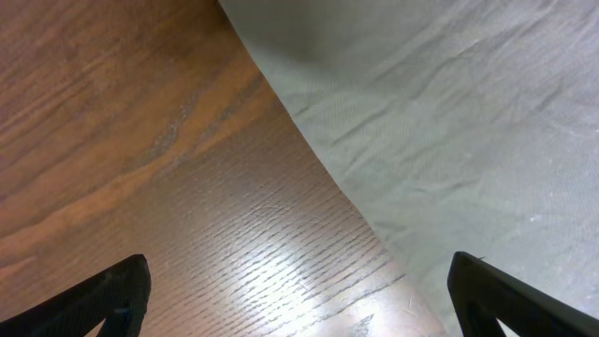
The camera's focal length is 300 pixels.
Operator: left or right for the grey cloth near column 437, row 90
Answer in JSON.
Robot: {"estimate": "right"}
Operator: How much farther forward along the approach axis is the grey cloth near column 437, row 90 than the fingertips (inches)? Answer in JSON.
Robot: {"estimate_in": 4.8}
